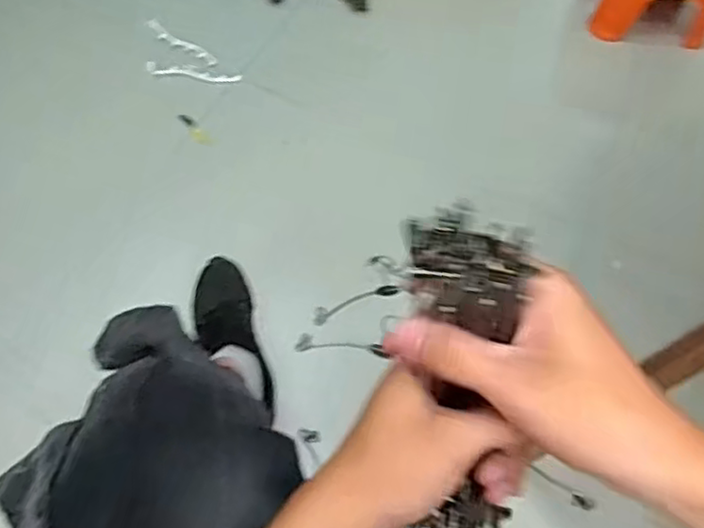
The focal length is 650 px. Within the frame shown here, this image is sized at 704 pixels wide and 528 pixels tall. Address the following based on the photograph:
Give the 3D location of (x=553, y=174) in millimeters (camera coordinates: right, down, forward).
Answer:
(488, -229, 1651)

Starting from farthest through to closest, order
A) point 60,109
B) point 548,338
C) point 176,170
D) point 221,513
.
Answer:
point 60,109
point 176,170
point 221,513
point 548,338

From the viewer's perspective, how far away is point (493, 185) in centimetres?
165.9

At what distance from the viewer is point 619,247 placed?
166.5 centimetres

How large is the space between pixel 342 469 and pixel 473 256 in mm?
129

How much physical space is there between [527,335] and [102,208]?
1139mm

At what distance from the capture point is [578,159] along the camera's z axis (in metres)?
1.638

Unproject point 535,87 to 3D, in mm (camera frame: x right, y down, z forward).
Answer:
(453, -448, 1635)

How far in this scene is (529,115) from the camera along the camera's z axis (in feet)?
5.378

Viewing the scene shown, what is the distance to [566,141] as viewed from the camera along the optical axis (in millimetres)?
1630

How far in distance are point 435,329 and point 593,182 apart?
1.443 metres

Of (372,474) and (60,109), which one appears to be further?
(60,109)

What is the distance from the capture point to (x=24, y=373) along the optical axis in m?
1.219

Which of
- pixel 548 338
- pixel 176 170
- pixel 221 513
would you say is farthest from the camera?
pixel 176 170

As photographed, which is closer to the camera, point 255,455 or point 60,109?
point 255,455

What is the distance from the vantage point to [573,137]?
162.5 centimetres

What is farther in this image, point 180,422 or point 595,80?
point 595,80

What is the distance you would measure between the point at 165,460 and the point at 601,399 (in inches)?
8.99

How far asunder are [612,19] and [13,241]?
1.390m

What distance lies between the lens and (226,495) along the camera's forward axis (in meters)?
0.377

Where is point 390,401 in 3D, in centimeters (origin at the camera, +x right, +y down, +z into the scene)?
(1.8, 6.8, 35.8)

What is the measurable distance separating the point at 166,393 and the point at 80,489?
2.65 inches

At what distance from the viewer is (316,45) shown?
56.83 inches
